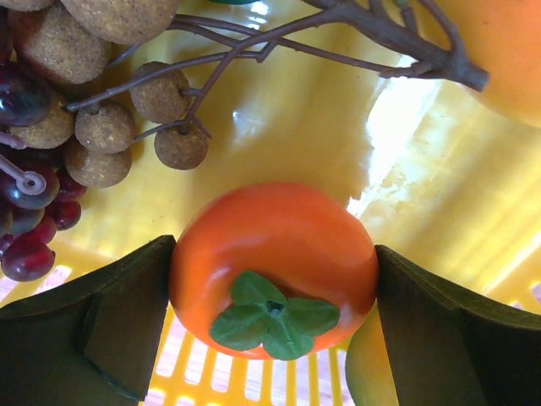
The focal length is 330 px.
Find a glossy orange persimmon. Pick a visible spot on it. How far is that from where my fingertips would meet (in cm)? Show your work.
Where the fingertips would meet: pixel (274, 247), depth ≈ 14.9 cm
Glossy orange persimmon: pixel (284, 232), depth ≈ 11.4 cm
Ahead = object depth - fingertip depth = 11.4 - 14.9 = -3.5 cm
Right of the fingertips ≈ 0.4 cm
Down from the fingertips ≈ -1.0 cm
Total distance = √(ahead² + right² + down²) = √((-3.5)² + 0.4² + (-1.0)²) = 3.7 cm
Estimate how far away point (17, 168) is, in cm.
9.8
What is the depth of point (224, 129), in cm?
15.1
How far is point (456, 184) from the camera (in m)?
0.16
